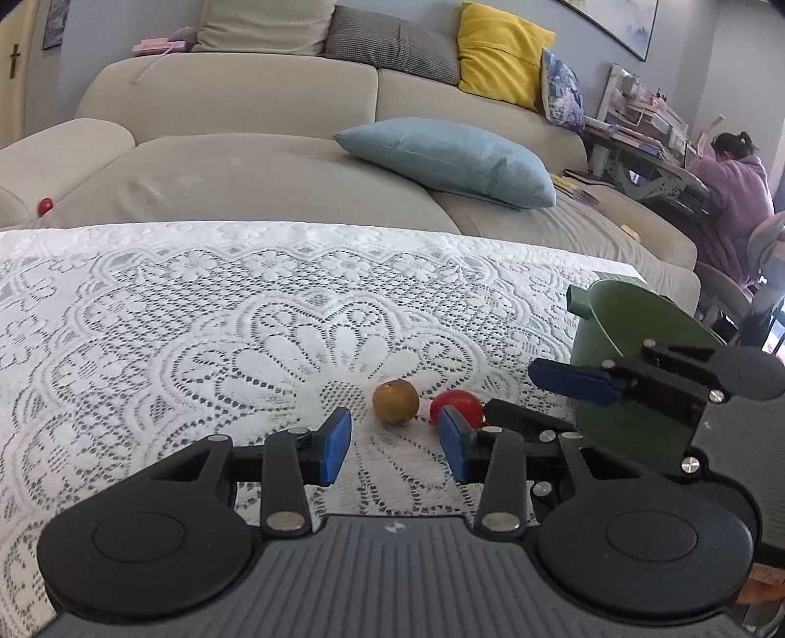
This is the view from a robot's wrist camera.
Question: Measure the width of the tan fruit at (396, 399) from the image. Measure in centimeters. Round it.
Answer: about 3 cm

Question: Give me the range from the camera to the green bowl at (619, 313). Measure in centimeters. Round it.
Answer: about 29 cm

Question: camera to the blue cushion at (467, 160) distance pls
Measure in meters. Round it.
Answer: about 0.64 m

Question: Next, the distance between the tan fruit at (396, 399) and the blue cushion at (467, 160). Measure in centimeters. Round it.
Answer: about 58 cm

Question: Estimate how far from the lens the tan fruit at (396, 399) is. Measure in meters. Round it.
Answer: about 0.20 m

